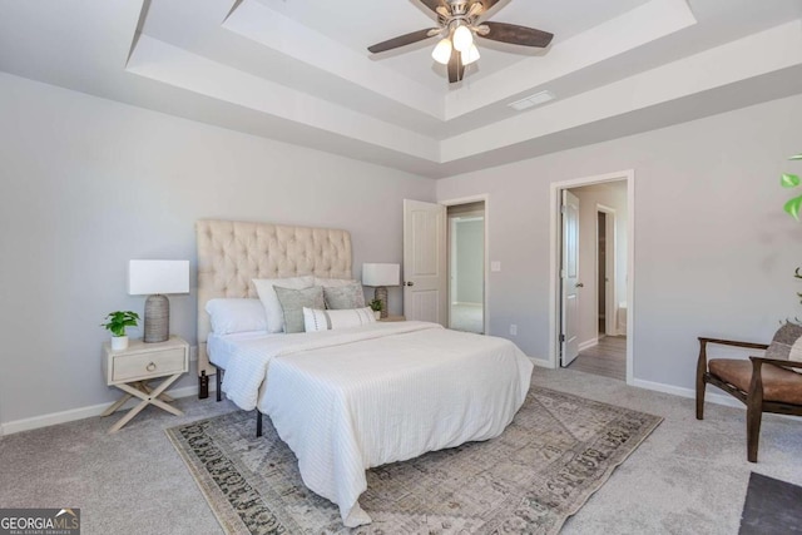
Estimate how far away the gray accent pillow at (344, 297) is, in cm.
354.7
